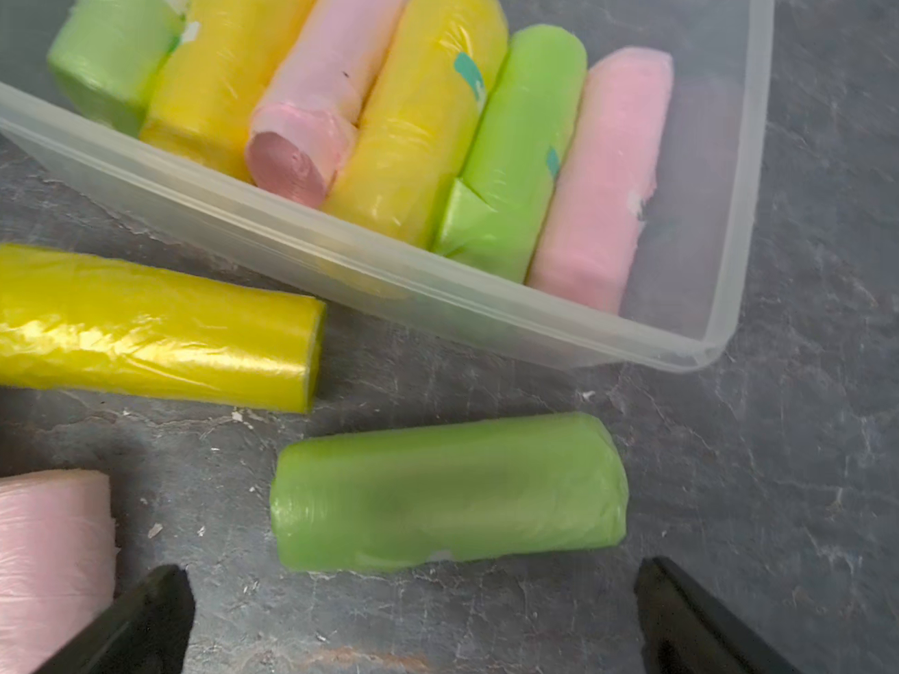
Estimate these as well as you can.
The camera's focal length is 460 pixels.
how far do I still have to push forward to be even with the green roll near (449, 492)
Answer: 0.075 m.
from the fingertips, is the yellow roll near (131, 330) under 0.1 m away
Answer: No.
Is the target, the green roll near (449, 492), left or right of where the fingers are?
Answer: Right.
